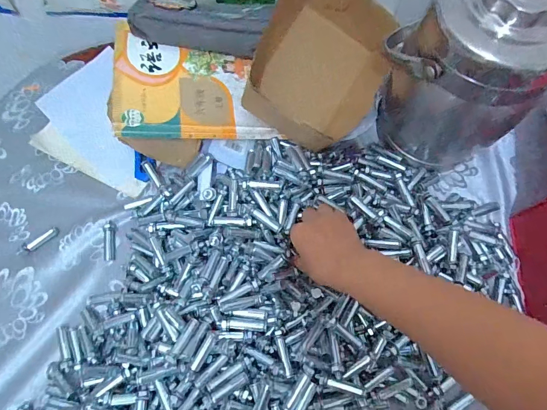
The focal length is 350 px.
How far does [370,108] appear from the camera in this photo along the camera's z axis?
1.603 ft

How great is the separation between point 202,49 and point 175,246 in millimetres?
275

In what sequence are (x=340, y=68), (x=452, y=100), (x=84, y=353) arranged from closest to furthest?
(x=452, y=100), (x=84, y=353), (x=340, y=68)

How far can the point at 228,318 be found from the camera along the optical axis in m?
0.399

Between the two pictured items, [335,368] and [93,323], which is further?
[93,323]

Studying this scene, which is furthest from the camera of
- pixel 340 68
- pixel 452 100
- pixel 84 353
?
pixel 340 68

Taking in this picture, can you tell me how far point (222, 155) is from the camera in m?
0.490

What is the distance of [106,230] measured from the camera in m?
0.479

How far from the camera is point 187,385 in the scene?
376mm

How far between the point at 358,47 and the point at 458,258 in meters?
0.299

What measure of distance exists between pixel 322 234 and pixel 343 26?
0.287m

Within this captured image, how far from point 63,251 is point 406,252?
450 mm

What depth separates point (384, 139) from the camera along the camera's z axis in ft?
1.636

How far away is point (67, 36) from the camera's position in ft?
1.963

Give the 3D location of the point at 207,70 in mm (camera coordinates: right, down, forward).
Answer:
(-93, -187, 496)

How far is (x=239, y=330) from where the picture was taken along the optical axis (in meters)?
0.398

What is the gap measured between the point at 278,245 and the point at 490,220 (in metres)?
0.294

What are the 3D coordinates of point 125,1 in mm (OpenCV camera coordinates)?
(-226, -311, 542)

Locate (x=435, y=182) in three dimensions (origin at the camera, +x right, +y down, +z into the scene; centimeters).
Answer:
(22.8, -3.1, 49.9)

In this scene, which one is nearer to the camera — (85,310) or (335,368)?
(335,368)

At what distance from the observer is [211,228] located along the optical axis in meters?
0.448

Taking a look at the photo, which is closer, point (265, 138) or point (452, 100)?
point (452, 100)

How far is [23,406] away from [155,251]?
22.9cm
